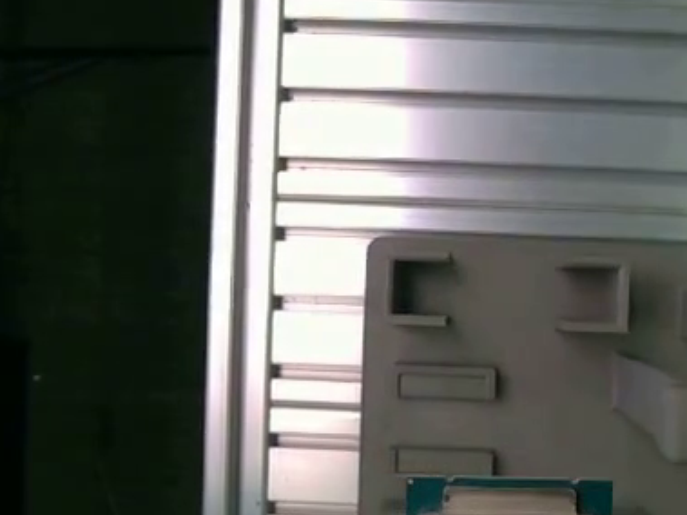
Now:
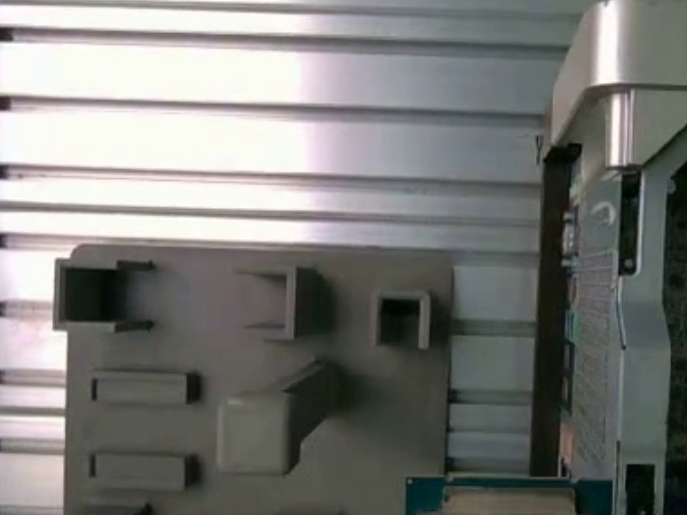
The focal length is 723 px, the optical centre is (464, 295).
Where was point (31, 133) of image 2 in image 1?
[322, 125]
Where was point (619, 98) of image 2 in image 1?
out of view
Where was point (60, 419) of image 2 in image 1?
[353, 415]
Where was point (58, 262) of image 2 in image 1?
[388, 254]
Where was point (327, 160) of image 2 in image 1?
[625, 154]
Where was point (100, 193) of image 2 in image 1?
[395, 185]
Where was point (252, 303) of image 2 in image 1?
[555, 297]
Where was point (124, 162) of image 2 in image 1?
[419, 154]
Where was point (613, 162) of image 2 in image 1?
out of view
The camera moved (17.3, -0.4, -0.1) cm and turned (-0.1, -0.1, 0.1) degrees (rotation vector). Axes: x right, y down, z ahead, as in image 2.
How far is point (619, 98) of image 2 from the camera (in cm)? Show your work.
In image 1: out of view, so can't triangulate
Depth ≈ 24.9 cm
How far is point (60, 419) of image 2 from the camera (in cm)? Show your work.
In image 1: (353, 415)
Lens distortion: small
Without the rotation = (353, 415) rotated by (0.1, 0.1, -0.1) degrees = (355, 414)
Parallax in x = 355 − 60 = 295 px
Pixels from centre = 355 − 464 = -109 px
Depth = (focal length × move right − pixels from centre × move ahead) / parallax = (723 × 17.3 − (-109) × (-0.1)) / 295 = (12507.9 − 10.9) / 295 = 12497 / 295 = 42.4 cm
